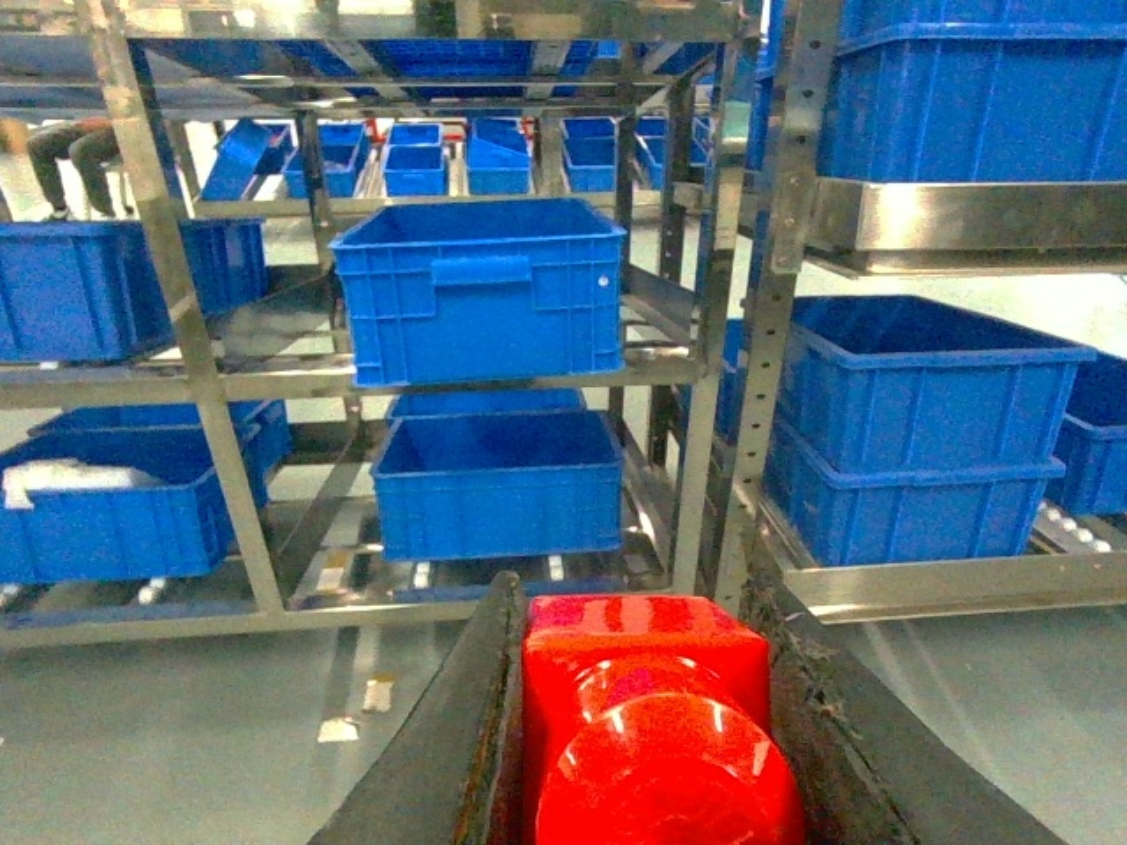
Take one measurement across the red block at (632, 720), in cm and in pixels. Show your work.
True size ≈ 2.8 cm
Endpoints: (525, 720), (768, 720)
Apparent size = 768 − 525 = 243 px
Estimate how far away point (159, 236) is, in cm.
81.0
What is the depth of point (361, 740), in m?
1.216
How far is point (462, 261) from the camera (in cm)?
75.8
